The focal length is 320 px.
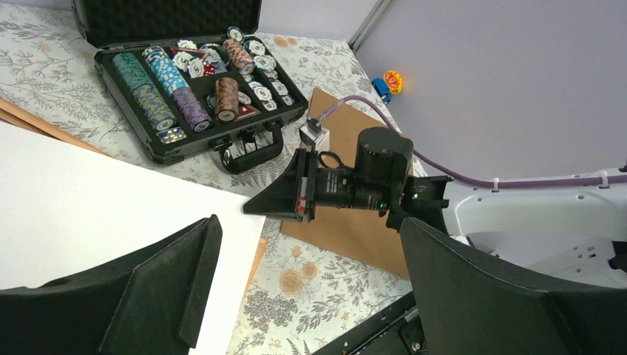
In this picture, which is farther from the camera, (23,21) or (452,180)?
(23,21)

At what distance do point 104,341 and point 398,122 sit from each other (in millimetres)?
970

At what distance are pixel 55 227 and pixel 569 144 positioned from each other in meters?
0.900

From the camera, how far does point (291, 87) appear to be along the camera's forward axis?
2.220 feet

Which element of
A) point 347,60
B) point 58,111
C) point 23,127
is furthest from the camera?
point 347,60

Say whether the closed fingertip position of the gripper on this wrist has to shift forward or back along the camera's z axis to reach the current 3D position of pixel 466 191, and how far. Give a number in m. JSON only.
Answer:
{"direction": "forward", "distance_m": 0.238}

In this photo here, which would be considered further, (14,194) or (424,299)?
(14,194)

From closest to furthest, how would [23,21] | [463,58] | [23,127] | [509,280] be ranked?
[509,280] → [23,127] → [23,21] → [463,58]

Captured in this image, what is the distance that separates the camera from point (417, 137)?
0.925 m

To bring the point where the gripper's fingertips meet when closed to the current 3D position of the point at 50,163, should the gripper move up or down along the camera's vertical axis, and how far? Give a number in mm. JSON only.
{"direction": "up", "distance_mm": 41}

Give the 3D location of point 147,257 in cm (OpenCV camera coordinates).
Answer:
(-4.9, 2.2, 9.3)

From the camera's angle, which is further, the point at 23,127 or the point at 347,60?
the point at 347,60

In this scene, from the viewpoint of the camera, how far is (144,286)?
0.083 metres

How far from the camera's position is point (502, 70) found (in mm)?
721

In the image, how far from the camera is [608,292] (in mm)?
45

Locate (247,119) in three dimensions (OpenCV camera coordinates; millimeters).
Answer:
(-122, -111, 572)

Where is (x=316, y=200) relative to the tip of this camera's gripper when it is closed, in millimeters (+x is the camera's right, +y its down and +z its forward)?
(5, 8, 294)

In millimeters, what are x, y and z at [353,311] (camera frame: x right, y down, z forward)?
(67, 224, 544)

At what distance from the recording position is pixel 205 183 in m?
0.532

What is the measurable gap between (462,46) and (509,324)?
0.861 metres

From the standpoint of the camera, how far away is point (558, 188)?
339 mm

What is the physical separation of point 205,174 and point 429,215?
1.194 ft

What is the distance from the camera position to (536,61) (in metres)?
0.668

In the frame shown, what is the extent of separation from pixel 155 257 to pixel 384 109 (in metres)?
0.872

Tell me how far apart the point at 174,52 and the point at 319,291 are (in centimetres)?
48.9

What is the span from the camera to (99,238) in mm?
406

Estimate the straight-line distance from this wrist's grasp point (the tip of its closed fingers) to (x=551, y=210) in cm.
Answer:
31.6
